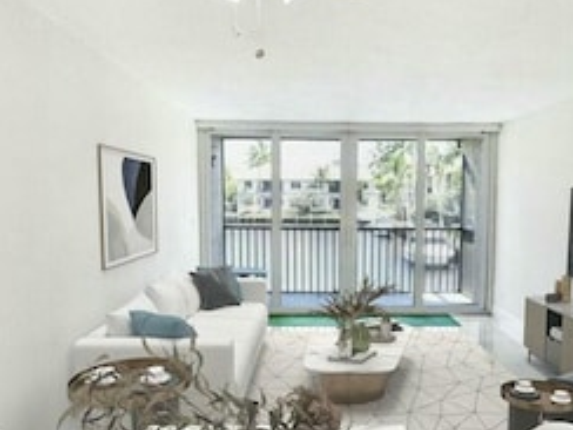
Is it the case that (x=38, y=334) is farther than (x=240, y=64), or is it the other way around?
(x=240, y=64)

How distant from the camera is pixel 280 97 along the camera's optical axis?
20.1 ft

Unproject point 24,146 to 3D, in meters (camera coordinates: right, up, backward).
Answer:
(-1.33, 0.33, -3.40)

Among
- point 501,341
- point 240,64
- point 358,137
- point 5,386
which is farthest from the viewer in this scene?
point 358,137

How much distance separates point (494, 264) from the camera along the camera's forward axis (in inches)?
308

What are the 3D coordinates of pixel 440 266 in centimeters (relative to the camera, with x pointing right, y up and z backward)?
(208, -71, -824)

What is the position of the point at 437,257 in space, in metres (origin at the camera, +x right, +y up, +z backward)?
(2.03, -0.58, -8.19)

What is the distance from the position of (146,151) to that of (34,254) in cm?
239

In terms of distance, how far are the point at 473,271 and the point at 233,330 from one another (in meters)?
4.24

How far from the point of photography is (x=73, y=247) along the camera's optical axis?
4023 millimetres

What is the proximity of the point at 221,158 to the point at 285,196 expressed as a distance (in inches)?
36.8

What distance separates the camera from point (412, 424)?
414 cm

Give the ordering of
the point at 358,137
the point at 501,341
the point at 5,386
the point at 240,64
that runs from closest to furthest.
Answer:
the point at 5,386, the point at 240,64, the point at 501,341, the point at 358,137

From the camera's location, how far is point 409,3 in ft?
10.4

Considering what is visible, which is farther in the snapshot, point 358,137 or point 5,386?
point 358,137

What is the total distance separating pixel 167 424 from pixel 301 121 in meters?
6.51

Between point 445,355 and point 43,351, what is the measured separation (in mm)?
3686

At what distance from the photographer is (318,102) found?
6.31m

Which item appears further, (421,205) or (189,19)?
(421,205)

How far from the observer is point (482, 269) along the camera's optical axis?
26.0 feet

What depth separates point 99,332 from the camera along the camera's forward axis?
4.09 meters

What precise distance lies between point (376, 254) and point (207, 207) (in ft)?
7.44

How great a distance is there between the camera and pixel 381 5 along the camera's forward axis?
3232 millimetres
